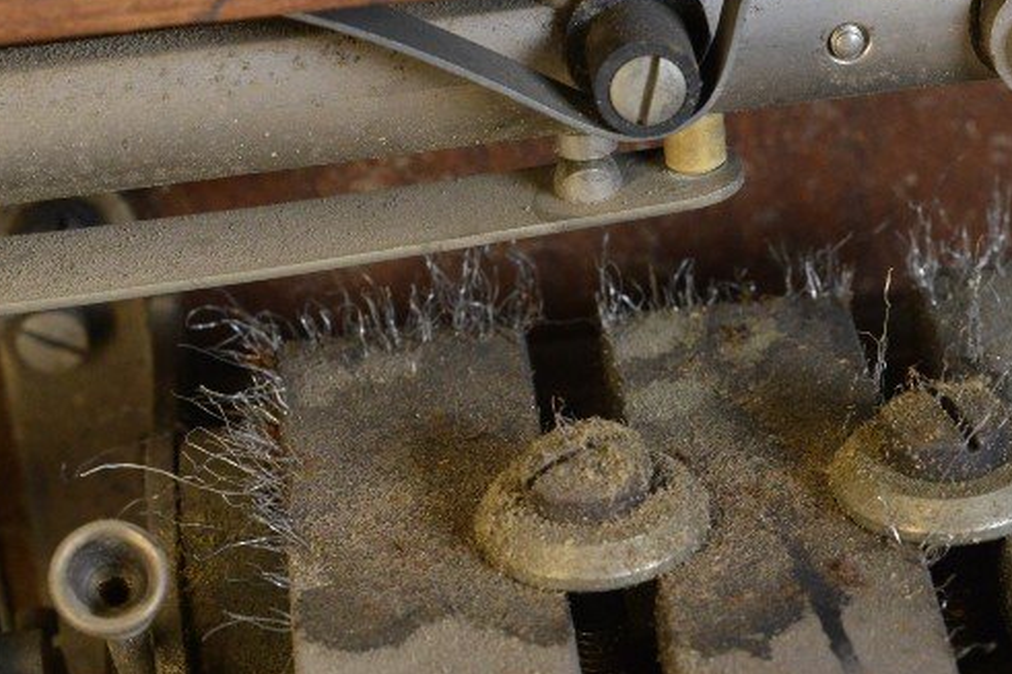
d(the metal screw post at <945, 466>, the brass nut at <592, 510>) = 2.4 centimeters
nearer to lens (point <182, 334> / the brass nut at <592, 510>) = the brass nut at <592, 510>
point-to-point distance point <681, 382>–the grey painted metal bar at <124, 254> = 4.0 centimeters
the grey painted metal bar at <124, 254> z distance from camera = 27.1 centimeters
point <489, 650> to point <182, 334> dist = 7.4 centimeters
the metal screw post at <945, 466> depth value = 26.1 centimeters
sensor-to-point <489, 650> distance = 25.5 centimeters
